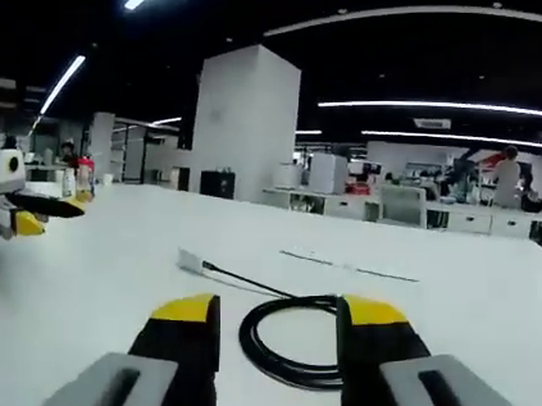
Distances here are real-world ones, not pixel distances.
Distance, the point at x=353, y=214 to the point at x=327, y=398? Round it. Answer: around 242 centimetres
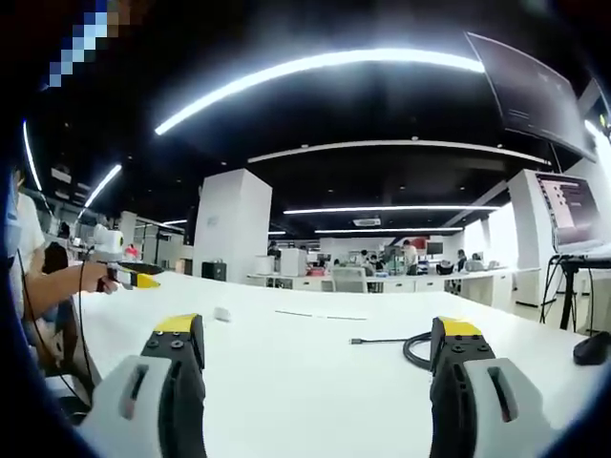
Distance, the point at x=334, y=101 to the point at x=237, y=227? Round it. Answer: around 245 centimetres
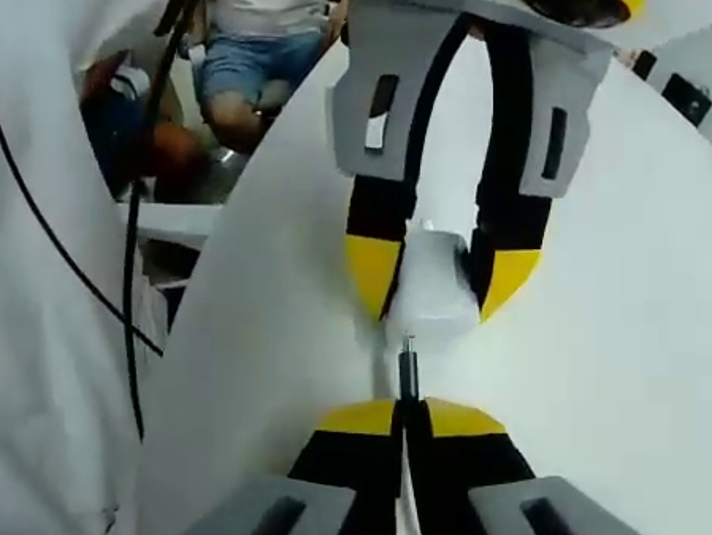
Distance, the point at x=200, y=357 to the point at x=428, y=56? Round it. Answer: around 15 centimetres
